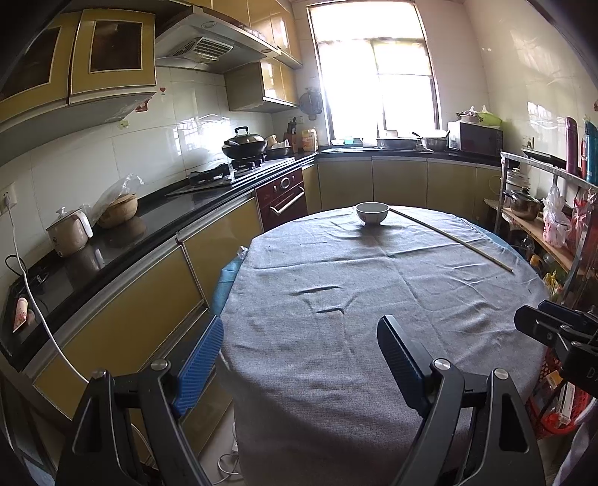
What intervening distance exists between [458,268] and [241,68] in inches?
71.74

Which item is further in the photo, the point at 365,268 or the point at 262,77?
the point at 262,77

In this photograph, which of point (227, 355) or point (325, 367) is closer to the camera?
point (325, 367)

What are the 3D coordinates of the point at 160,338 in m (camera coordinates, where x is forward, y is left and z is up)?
(0.499, 0.361, -0.214)

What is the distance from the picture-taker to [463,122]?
4.047ft

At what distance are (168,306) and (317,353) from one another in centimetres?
41.8

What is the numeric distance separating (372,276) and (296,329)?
218 millimetres

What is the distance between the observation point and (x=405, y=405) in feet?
0.777

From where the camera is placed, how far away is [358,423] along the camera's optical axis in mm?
229

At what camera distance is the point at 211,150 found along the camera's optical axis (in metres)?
1.377

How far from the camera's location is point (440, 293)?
41.0 centimetres

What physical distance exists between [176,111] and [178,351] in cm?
146.1

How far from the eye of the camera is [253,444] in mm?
275

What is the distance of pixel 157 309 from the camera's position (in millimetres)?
496

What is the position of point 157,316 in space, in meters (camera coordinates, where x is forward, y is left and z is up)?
(0.493, 0.360, -0.151)

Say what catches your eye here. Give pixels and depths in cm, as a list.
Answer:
- white bowl (371,213): 70.5 cm
- long thin stick (474,248): 52.3 cm
- round bench (373,299): 43.5 cm

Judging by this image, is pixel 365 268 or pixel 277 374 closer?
pixel 277 374

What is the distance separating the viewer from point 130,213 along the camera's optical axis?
702 mm
